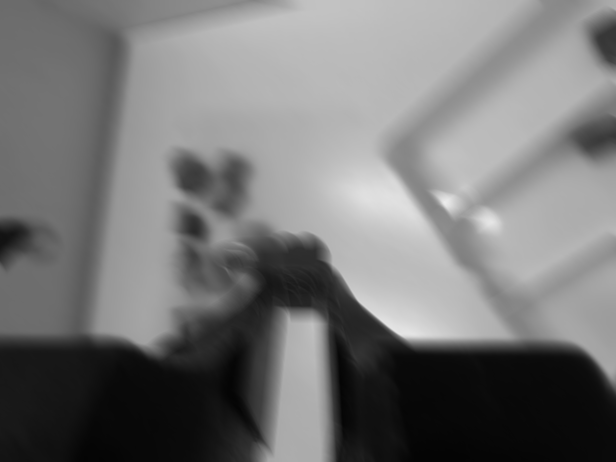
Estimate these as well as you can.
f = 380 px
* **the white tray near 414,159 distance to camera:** 15 inches
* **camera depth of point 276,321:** 4 inches
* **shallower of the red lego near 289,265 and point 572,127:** the red lego near 289,265
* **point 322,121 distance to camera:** 17 inches
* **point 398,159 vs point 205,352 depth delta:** 12 inches
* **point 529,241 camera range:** 12 inches
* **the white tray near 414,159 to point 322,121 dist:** 5 inches
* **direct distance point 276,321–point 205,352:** 1 inch
